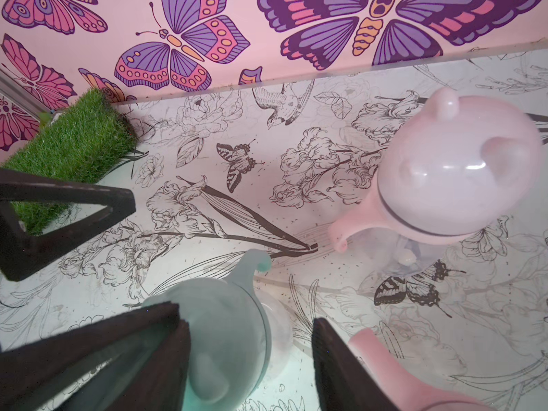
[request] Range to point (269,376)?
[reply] Close to 25 cm.
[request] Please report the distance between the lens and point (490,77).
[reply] Estimated at 35 cm.
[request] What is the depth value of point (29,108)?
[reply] 53 cm from the camera.
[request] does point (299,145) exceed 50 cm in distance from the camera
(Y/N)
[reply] N.
